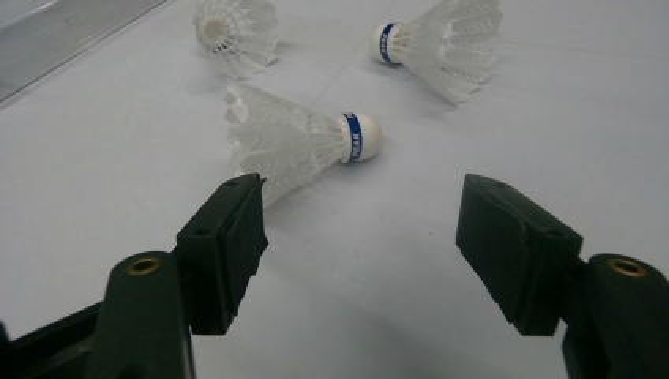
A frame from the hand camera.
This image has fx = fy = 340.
Which is more close to camera, the spot at pixel (273,147) or the spot at pixel (396,125)? The spot at pixel (273,147) is closer.
What's the camera depth reading for the spot at pixel (33,33)? 35.8cm.
Give the depth of the spot at pixel (125,130) relative to the camera. I'd estimate 23.5cm.
Find the distance between the spot at pixel (622,125) and the camera. 18.5cm, roughly.
The spot at pixel (491,308) is how far from the camera? Close to 13.2cm.
dist the spot at pixel (125,130) to the spot at pixel (33,33)? Best guess: 24.4cm.
How far is the spot at pixel (275,356) from me, looking through this camera? 13.1cm.
